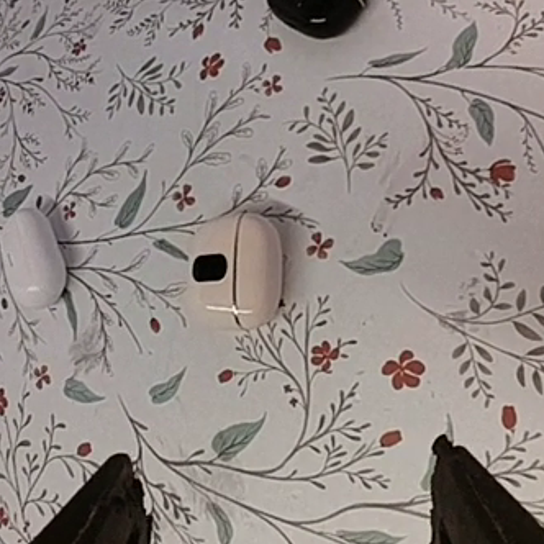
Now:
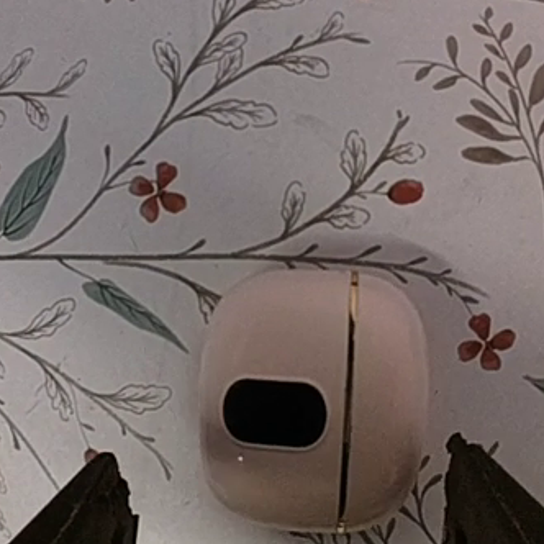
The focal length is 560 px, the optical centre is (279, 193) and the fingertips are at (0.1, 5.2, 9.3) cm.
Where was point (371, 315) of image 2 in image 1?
[245, 225]
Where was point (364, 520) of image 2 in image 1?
[256, 325]
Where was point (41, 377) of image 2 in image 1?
[133, 288]
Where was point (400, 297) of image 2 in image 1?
[265, 222]
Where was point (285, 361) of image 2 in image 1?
[214, 246]
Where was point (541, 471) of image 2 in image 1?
[353, 310]
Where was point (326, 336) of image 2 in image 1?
[228, 235]
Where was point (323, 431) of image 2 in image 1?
[226, 272]
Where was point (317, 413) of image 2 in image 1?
[224, 265]
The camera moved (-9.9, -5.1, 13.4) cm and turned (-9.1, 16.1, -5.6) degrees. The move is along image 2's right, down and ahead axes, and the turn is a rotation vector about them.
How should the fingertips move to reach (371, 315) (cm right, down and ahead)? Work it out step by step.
Same point in image 1: (245, 225)
Lens distortion: small
Without the rotation = (245, 225) rotated by (9.1, -16.1, 5.6) degrees = (81, 123)
Shift in x = 81 - 371 = -290 px
Pixels from centre = 81 - 279 = -198 px
Depth = (focal length * move right - pixels from centre * move ahead) / shift = (560 * (-9.9) - (-198) * 13.4) / (-290) = (-5544 - (-2653.2)) / (-290) = -2890.8 / (-290) = 10.0 cm
Right of the camera = (x - centre x) * depth / focal length = (371 - 279) * 10.0 / 560 = 1.6 cm
Down from the camera = (y - centre y) * depth / focal length = (315 - 193) * 10.0 / 560 = 2.2 cm
From the fingertips = (right, down, depth) - fingertips = (1.6, 2.2, 10.0) - (0.1, 5.2, 9.3) = (1.5, -3.0, 0.7) cm
If I closed now, would that point be between the fingertips? no
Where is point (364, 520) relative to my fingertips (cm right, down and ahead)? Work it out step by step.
Same point in image 1: (256, 325)
Lens distortion: too large to triangulate
Depth by eye ≈ 9.5 cm
Right of the camera ≈ 1.6 cm
Down from the camera ≈ 6.3 cm
From the fingertips = (right, down, depth) - fingertips = (1.6, 6.3, 9.5) - (0.1, 5.2, 9.3) = (1.5, 1.1, 0.2) cm
If I closed now, would that point be between the fingertips? maybe
